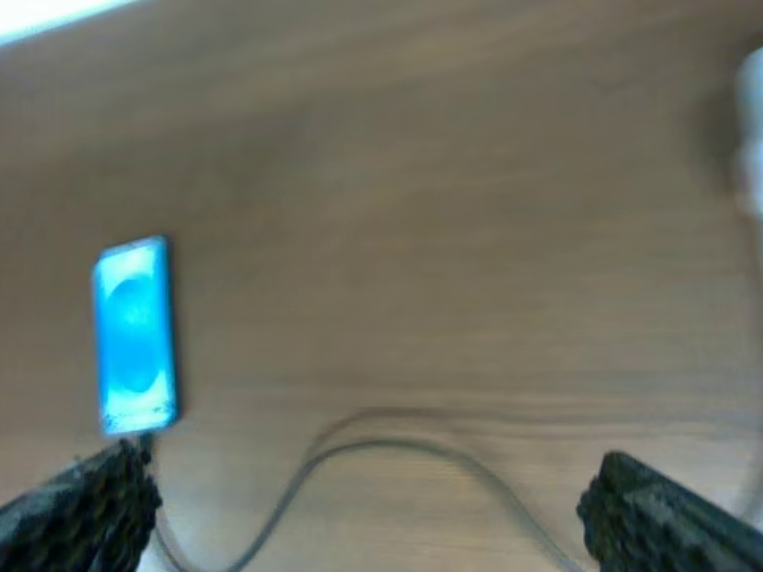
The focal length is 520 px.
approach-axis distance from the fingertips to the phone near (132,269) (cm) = 34
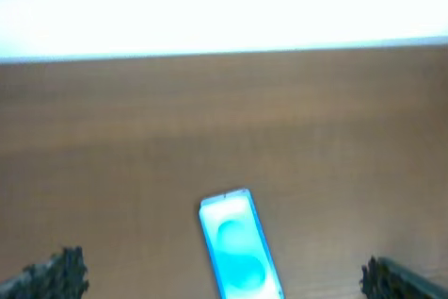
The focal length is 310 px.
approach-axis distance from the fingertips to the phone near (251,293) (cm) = 20
